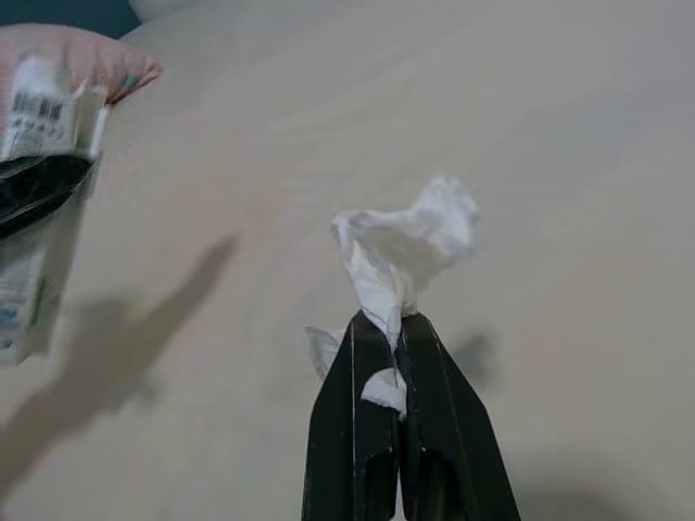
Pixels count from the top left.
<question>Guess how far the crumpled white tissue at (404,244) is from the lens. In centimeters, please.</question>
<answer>10.3 centimeters</answer>
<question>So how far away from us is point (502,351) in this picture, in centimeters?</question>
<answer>16.3 centimeters</answer>
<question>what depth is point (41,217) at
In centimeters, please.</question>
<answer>20.1 centimeters</answer>
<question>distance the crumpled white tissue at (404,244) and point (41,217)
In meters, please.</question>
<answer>0.183 meters</answer>
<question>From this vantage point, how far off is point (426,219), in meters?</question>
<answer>0.102 meters</answer>
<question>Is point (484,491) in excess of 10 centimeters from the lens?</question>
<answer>no</answer>
